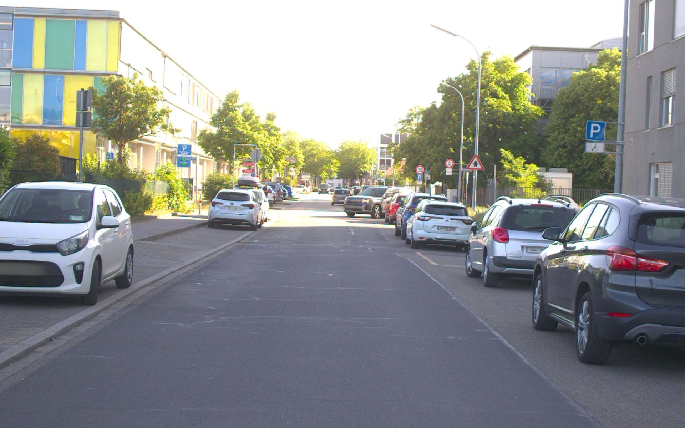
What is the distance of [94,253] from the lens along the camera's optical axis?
14.7 metres

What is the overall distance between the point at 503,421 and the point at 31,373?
163 inches

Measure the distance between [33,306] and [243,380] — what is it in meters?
5.70

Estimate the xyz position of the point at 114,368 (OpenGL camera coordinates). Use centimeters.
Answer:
(-194, -136, -1051)

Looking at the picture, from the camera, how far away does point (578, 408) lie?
9316mm

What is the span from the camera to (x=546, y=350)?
12.5 metres

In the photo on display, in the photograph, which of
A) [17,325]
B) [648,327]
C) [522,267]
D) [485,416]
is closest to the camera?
[485,416]

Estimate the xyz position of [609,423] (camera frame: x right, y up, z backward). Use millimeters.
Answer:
(1917, -1509, -8697)

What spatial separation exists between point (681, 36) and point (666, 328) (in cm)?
4430

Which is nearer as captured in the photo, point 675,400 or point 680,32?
point 675,400

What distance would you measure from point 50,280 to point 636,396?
7446 mm

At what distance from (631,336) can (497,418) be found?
2524 mm

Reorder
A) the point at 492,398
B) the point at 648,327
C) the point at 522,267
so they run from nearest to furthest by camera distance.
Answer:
the point at 492,398 < the point at 648,327 < the point at 522,267

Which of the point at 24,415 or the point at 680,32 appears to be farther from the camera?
the point at 680,32

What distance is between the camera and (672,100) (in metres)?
53.4

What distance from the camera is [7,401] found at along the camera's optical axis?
8.90 meters

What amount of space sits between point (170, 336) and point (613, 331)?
4520 mm

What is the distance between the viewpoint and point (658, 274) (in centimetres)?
1066

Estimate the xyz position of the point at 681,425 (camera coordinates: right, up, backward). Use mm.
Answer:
(2457, -1541, -8797)

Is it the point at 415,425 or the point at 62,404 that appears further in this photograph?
the point at 62,404

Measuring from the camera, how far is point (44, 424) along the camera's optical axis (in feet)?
26.8

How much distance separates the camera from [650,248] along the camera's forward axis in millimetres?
10769

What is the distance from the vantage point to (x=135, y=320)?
14.1m
